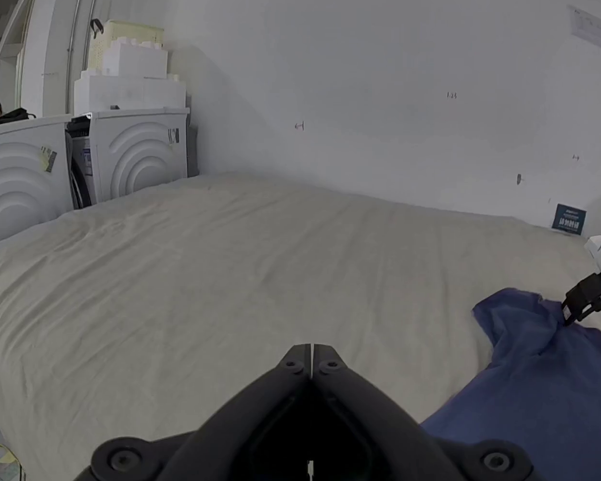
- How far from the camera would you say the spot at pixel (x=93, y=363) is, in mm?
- It's roughly 252 millimeters from the lens.
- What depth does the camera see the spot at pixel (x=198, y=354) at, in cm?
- Close to 29.7 centimeters.
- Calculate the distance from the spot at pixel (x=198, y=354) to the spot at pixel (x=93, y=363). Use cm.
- Somewhere around 14.1 centimeters.
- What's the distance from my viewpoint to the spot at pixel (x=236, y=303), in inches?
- It's about 15.4 inches away.
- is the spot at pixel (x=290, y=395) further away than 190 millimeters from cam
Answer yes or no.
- No
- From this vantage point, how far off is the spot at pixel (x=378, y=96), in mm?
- Maybe 980 millimeters.
